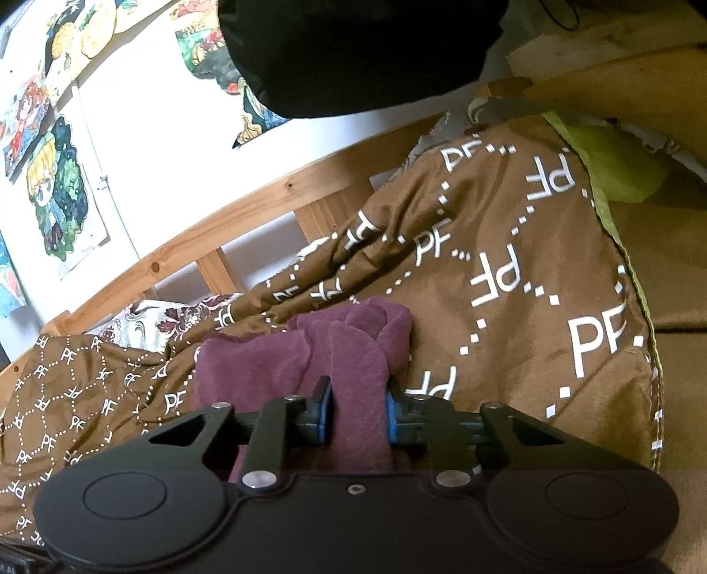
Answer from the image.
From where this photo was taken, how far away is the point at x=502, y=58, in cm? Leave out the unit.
38
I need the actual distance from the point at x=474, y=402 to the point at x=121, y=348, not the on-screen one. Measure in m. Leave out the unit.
0.53
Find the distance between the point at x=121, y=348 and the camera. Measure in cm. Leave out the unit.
44
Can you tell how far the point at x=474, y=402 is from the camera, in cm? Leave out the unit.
14
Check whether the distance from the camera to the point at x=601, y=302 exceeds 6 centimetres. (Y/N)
Y
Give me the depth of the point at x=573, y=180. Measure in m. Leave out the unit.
0.15
